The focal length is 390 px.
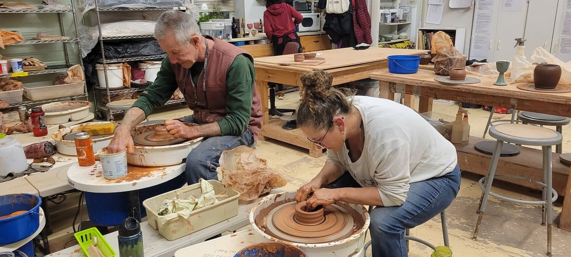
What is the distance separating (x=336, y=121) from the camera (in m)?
1.52

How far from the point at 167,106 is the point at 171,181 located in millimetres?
4016

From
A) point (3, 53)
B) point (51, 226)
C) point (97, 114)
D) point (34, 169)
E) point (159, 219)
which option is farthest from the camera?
point (97, 114)

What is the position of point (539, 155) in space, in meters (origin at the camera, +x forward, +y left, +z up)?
(3.28, -2.14, -0.23)

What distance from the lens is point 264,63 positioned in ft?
13.3

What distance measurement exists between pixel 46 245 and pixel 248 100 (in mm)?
1306

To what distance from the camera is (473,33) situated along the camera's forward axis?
6.31 m

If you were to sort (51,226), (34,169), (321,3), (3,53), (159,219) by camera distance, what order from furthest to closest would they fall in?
(321,3)
(3,53)
(51,226)
(34,169)
(159,219)

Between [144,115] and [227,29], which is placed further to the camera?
[227,29]

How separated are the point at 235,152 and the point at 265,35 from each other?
15.6ft

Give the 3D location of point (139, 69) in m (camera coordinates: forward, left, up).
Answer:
(5.45, 2.04, 0.82)

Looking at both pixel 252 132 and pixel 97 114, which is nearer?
pixel 252 132

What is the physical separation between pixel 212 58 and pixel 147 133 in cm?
57

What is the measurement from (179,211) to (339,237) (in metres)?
0.69

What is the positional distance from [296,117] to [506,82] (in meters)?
2.19

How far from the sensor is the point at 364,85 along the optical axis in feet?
15.7

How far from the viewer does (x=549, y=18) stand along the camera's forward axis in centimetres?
556

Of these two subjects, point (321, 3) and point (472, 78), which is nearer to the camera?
point (472, 78)

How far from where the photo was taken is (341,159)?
1.85 metres

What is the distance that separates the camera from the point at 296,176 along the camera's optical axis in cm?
352

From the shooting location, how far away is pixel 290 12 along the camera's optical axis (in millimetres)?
6395

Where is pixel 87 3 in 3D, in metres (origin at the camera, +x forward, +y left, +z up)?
(4.75, 2.41, 1.52)

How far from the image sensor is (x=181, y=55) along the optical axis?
84.9 inches
